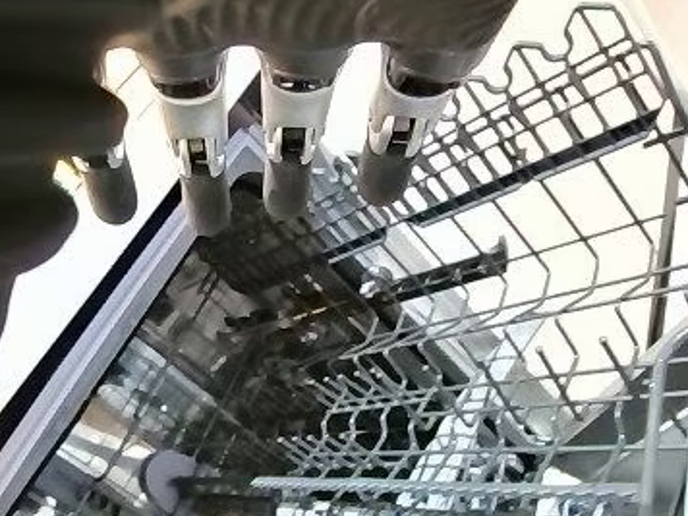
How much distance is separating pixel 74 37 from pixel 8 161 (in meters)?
0.01

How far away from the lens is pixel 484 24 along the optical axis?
0.11 m

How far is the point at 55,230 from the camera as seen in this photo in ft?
0.21

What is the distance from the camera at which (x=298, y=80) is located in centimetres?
13.7

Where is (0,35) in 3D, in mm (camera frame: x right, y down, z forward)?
(-29, -19, 52)

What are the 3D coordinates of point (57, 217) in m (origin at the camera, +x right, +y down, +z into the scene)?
(-0.031, -0.005, 0.064)

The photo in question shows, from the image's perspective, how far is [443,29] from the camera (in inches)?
4.13

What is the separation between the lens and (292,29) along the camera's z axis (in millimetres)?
95

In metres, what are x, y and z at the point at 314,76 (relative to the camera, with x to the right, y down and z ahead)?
(-0.007, -0.036, 0.133)

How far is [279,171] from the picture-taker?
0.18 meters

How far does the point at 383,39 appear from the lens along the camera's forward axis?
103 mm

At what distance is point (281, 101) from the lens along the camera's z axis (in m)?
0.16

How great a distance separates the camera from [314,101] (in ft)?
0.51
